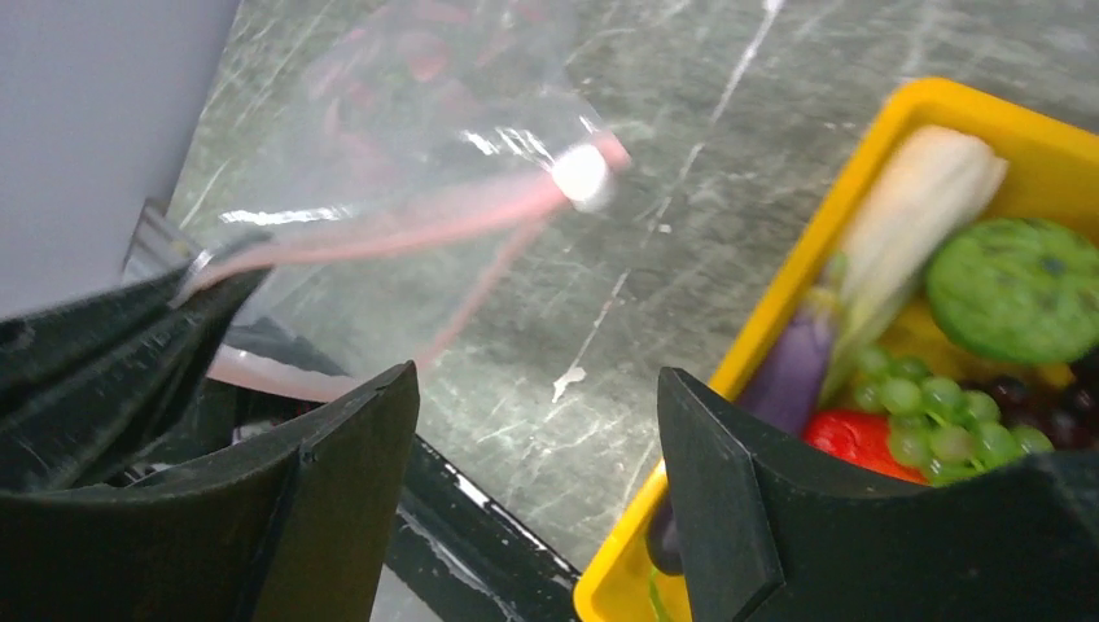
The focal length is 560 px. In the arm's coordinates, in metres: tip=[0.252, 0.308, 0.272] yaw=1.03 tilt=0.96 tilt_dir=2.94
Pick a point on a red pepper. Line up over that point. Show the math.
Red pepper: at (845, 433)
Spot straight below the gripper: (718, 339)
Gap right in the image: about 0.078 m
Gap up in the image: about -0.048 m
Image right, in the arm's axes = (cos(yaw), sin(yaw)) = (cos(1.03), sin(1.03)) = (0.515, 0.857)
Image up, in the arm's axes = (-sin(yaw), cos(yaw)) = (-0.857, 0.515)
Move = gap right * image right + gap up * image up = 0.078 * (0.515, 0.857) + (-0.048) * (-0.857, 0.515) = (0.081, 0.042) m
Target = tip + move = (0.252, 0.308) + (0.081, 0.042) = (0.333, 0.350) m
Distance to move = sqrt(0.081^2 + 0.042^2) = 0.091 m
Lined up to begin with (within 0.02 m)? 0.091 >= 0.02, so no
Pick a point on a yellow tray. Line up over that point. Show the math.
Yellow tray: at (1051, 152)
Spot straight below the gripper: (718, 339)
Gap right in the image: about 0.166 m
Gap up in the image: about 0.094 m
Image right, in the arm's axes = (cos(yaw), sin(yaw)) = (cos(1.03), sin(1.03)) = (0.515, 0.857)
Image up, in the arm's axes = (-sin(yaw), cos(yaw)) = (-0.857, 0.515)
Move = gap right * image right + gap up * image up = 0.166 * (0.515, 0.857) + 0.094 * (-0.857, 0.515) = (0.005, 0.191) m
Target = tip + move = (0.252, 0.308) + (0.005, 0.191) = (0.257, 0.499) m
Distance to move = sqrt(0.005^2 + 0.191^2) = 0.191 m
Lined up to begin with (within 0.02 m)? 0.191 >= 0.02, so no
